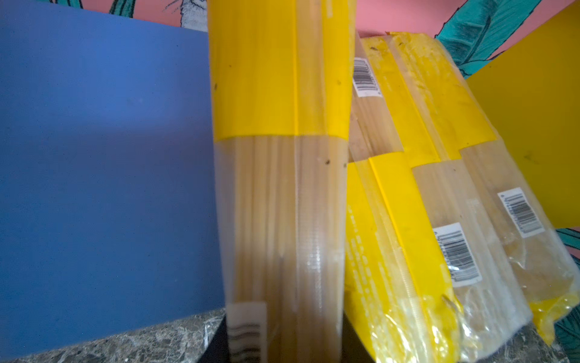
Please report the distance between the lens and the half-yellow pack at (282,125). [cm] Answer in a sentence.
I'd estimate 6.2 cm.

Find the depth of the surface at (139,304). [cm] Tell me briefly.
10.7 cm, roughly.

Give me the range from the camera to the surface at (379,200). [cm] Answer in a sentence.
The depth is 13.4 cm.

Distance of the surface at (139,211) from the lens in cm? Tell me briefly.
Somewhere near 12.0 cm.

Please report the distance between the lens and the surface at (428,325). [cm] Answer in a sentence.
That's 11.4 cm.

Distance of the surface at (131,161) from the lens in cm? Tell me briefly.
12.7 cm, roughly.

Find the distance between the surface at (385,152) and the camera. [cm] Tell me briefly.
14.7 cm from the camera.

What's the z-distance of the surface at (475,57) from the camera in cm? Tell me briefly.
Roughly 38.5 cm.

